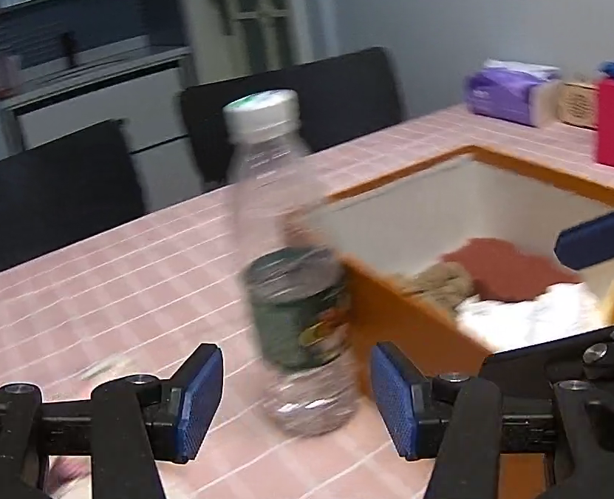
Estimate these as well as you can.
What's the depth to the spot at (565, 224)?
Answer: Depth: 0.437 m.
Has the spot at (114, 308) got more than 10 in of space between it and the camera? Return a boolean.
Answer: true
